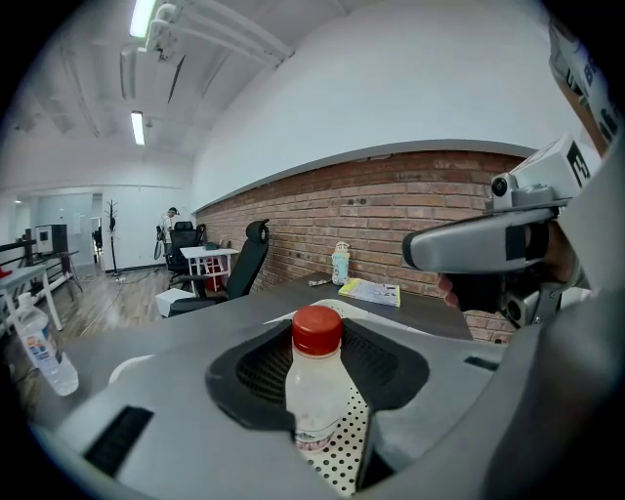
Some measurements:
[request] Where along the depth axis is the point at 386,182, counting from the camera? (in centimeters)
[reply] That's 67.1cm.
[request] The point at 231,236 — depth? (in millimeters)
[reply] Around 1816mm.
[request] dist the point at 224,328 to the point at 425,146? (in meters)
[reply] Around 1.015m, point to point.
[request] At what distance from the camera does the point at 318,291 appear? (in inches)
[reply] The camera is 26.5in from the point at 318,291.
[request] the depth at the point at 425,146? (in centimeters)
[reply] Depth: 47.7cm.
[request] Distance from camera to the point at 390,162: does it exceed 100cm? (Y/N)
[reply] N
